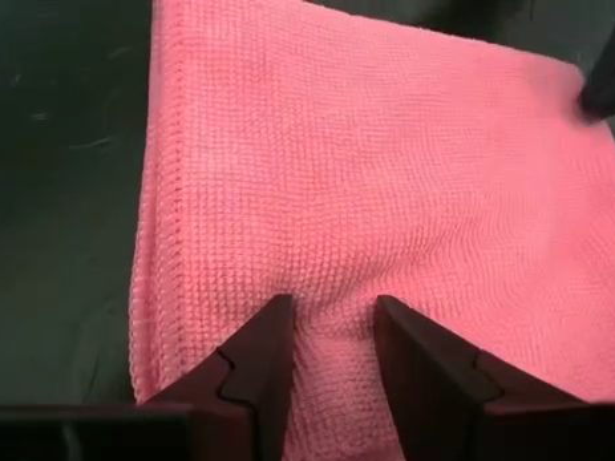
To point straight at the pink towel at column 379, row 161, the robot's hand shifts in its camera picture up.
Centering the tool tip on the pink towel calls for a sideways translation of 0.6 in to the right.
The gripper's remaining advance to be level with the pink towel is 1.5 in.
